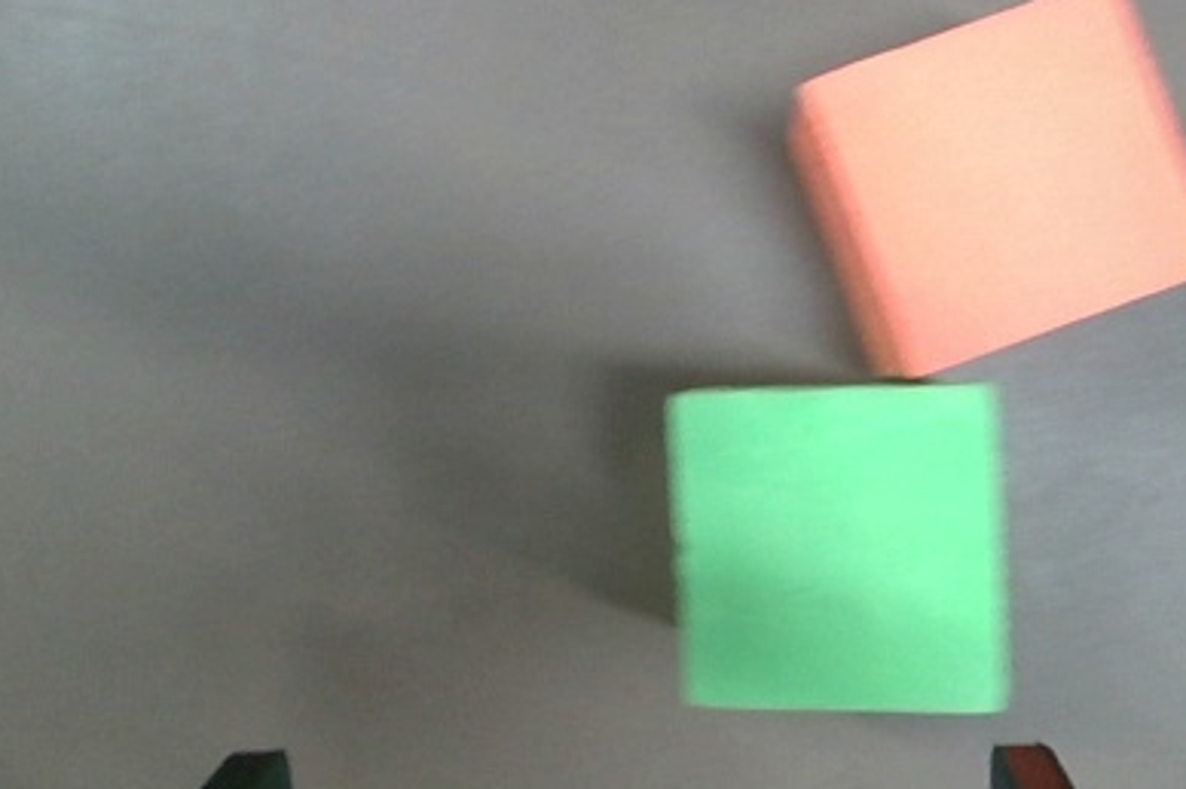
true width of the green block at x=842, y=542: 0.059 meters.
